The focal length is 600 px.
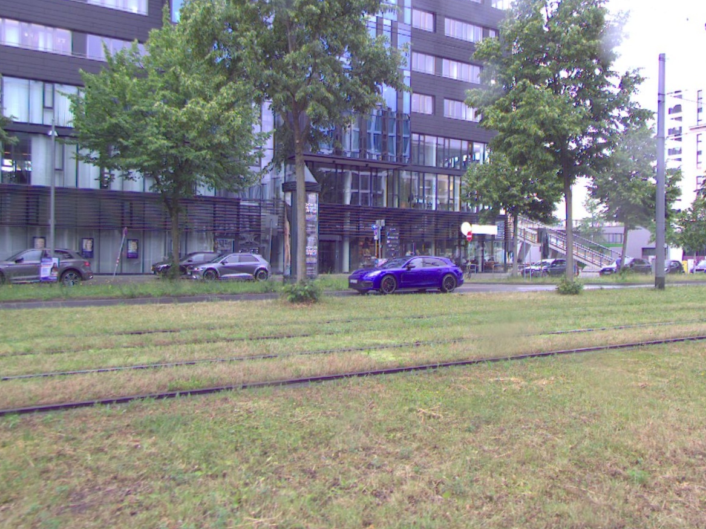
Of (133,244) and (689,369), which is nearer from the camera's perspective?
(689,369)

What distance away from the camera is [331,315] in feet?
40.3

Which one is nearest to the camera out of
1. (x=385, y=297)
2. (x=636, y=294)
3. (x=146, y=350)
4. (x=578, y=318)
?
(x=146, y=350)

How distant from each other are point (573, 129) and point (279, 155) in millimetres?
8404

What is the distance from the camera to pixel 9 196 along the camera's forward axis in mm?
33456

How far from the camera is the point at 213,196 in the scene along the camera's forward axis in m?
39.4

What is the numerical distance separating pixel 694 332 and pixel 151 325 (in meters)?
9.39

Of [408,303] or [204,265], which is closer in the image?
[408,303]

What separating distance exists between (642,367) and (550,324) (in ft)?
12.0

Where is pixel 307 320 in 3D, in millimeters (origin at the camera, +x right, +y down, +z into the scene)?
(-852, 999, 11039)

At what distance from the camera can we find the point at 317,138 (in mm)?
15334

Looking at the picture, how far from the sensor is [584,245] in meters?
70.4

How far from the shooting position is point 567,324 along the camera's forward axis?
11041mm

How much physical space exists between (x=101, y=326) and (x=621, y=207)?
38.2 metres

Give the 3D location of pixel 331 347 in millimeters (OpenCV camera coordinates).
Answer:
(-290, 1091, 8197)

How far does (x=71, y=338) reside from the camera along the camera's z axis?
8.56 meters

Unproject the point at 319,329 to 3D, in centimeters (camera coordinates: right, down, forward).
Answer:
(-57, 105, 1003)

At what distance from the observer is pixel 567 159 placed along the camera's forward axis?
2000 cm

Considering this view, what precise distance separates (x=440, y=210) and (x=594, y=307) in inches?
1397

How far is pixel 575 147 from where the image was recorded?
20.6 metres

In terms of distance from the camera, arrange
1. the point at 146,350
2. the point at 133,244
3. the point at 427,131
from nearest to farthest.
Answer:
1. the point at 146,350
2. the point at 133,244
3. the point at 427,131

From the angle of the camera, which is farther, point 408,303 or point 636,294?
point 636,294

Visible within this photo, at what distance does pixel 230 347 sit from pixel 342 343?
166cm
